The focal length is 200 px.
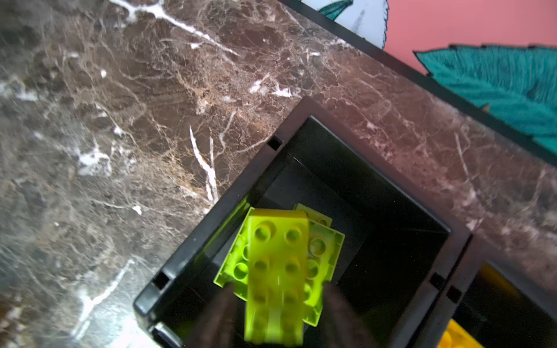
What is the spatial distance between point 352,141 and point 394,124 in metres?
0.123

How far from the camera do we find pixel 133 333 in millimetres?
164

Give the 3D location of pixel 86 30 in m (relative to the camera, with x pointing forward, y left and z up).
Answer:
(0.203, 0.199, 0.147)

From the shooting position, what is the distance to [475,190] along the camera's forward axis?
195 mm

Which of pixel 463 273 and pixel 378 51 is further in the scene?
pixel 378 51

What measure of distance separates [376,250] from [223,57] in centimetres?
22.5

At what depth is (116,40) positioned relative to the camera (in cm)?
20.3

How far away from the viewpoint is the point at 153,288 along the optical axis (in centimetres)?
9.8

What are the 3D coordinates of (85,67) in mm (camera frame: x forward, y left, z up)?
(197, 194, 107)

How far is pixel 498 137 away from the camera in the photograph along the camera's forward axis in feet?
0.673

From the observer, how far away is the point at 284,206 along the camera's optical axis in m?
0.181

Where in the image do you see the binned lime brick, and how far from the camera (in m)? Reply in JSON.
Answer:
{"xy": [323, 250], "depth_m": 0.142}

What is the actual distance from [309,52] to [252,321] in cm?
23.3

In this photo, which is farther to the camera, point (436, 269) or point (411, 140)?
point (411, 140)

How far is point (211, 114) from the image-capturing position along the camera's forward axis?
196 millimetres

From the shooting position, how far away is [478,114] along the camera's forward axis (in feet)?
0.714

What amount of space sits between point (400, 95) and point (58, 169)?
0.346 m

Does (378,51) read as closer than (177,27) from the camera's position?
No
